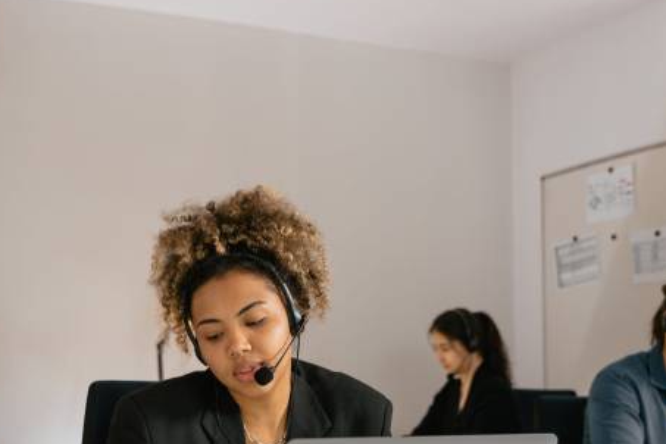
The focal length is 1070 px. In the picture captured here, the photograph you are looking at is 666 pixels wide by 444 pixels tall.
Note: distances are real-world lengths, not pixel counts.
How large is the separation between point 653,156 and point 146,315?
88.3 inches

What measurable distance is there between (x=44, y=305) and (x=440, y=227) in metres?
1.98

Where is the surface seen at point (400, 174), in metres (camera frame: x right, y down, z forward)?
(0.33, -0.23, 5.24)

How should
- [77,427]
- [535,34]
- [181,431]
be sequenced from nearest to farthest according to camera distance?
[181,431]
[77,427]
[535,34]

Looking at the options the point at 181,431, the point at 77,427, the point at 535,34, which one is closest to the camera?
the point at 181,431

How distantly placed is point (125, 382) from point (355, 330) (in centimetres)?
311

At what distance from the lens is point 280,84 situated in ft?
16.4

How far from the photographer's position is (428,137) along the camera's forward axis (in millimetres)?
5343

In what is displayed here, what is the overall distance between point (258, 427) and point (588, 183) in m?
3.52

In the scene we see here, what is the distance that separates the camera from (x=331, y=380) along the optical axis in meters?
1.82

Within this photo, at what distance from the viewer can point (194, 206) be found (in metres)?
1.81

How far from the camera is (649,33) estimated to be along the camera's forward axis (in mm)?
4668

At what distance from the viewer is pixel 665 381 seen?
9.44ft

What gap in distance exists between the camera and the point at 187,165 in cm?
475

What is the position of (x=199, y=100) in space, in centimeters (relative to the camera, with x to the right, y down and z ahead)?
(-60, -54, 481)

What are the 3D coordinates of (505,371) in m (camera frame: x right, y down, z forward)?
(0.76, 0.66, 4.76)

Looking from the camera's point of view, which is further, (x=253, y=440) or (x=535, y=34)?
(x=535, y=34)

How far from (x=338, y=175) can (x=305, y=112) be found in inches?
13.2

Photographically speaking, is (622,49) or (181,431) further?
(622,49)

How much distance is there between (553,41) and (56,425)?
291cm

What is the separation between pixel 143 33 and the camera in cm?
471

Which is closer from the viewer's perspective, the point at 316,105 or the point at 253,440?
the point at 253,440

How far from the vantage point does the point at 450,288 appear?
529 cm
